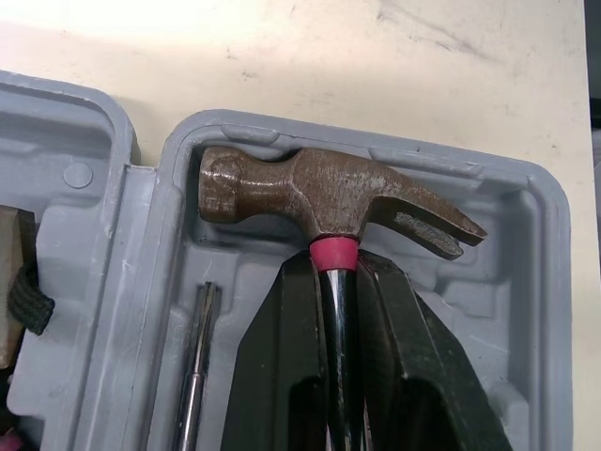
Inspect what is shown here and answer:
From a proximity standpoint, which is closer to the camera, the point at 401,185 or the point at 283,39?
the point at 401,185

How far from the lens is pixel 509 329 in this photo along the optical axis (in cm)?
11.6

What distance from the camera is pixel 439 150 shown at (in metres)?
0.113

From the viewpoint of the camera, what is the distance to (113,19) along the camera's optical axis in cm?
12.6

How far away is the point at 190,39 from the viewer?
12.8 centimetres

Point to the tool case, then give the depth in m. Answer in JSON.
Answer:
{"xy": [540, 235], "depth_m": 0.113}

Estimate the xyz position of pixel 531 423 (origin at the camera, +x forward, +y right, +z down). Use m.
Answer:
(0.108, 0.067, 0.058)

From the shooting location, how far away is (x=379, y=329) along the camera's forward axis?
67 mm

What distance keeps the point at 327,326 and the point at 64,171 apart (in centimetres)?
8.9

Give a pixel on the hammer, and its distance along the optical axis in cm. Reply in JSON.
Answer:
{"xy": [310, 193], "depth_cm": 9.2}

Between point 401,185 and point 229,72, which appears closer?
point 401,185

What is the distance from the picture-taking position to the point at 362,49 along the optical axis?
0.136 meters

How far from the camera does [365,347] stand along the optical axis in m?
0.075

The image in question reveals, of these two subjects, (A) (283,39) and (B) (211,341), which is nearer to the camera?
(B) (211,341)

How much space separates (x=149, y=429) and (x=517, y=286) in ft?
0.375

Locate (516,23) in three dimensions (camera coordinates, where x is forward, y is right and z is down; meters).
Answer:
(0.147, 0.086, -0.082)

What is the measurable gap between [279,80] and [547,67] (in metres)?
0.108

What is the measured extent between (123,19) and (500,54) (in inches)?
5.57

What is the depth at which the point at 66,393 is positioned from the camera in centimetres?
9.4
